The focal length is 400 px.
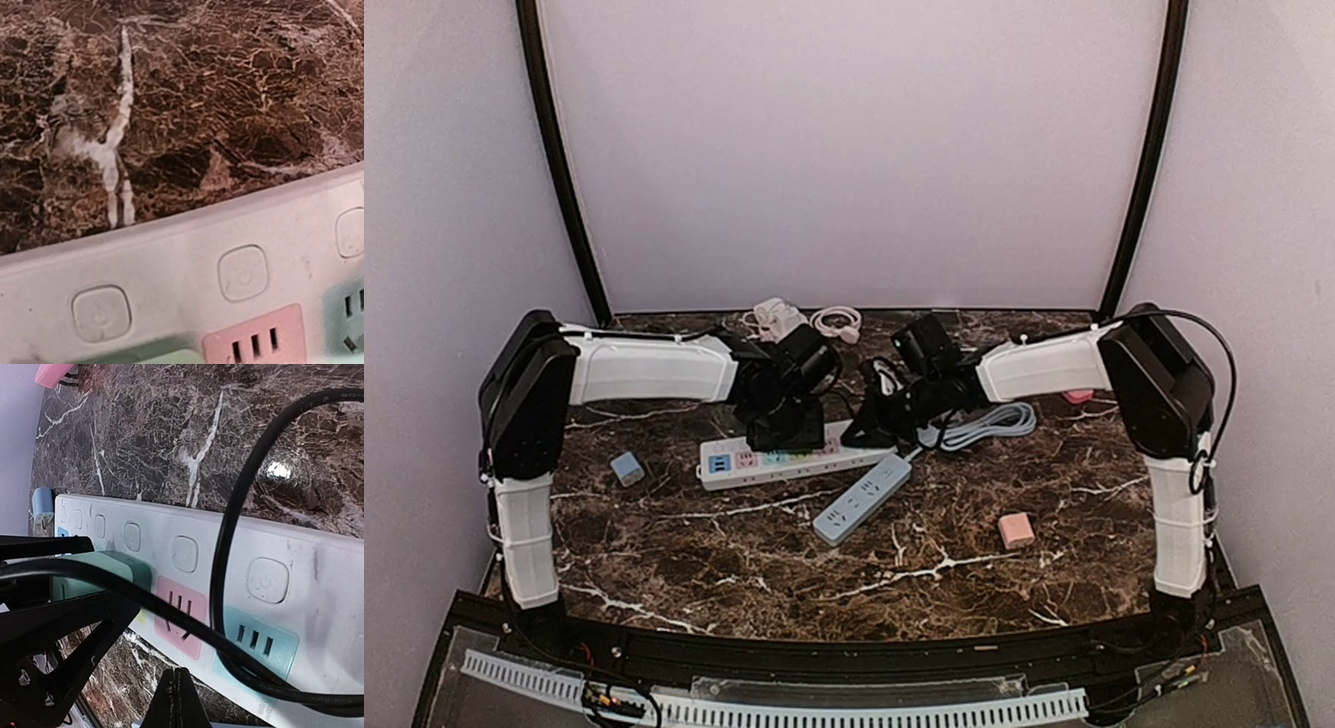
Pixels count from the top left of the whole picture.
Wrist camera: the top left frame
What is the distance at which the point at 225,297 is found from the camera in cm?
11.0

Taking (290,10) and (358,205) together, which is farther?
(290,10)

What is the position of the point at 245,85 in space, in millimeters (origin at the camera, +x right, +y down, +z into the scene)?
(24, -36, 146)

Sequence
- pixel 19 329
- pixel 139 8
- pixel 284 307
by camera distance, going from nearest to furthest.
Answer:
pixel 19 329
pixel 284 307
pixel 139 8

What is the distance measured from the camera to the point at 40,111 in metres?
0.126

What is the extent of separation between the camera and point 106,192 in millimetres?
132

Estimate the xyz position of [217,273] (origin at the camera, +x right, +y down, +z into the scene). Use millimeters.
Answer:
(10, 25, 110)

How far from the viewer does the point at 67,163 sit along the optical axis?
0.422 feet

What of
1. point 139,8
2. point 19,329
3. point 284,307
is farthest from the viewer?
point 139,8

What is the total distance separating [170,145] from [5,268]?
69mm

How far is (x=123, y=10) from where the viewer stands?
0.441 feet

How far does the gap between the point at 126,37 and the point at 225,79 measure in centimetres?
3.9

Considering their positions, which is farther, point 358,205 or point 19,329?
point 358,205

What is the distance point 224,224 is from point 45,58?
0.081 m

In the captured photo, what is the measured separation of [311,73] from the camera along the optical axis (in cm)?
15.4

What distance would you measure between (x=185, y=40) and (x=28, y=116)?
0.063 metres

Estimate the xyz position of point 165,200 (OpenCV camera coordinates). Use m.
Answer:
(-0.006, 0.006, 0.137)

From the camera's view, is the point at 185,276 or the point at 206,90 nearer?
the point at 185,276

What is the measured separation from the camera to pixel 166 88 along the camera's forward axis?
13.8cm

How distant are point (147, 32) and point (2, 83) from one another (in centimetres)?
5.5

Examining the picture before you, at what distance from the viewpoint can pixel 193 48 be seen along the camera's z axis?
0.463ft

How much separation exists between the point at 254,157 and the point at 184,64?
0.042 metres

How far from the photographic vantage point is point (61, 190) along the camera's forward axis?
12.8cm
